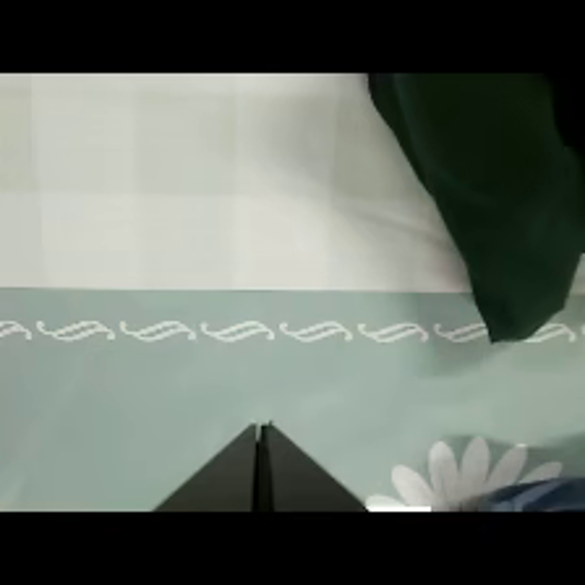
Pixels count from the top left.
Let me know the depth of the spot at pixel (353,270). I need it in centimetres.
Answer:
27.9 cm
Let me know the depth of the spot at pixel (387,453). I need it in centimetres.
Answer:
31.0 cm
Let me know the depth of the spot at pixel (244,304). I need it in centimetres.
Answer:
28.0 cm
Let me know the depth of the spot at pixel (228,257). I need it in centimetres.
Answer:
27.2 cm
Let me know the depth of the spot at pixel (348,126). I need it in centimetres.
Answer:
25.7 cm
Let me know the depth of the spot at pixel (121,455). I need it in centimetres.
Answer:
30.1 cm
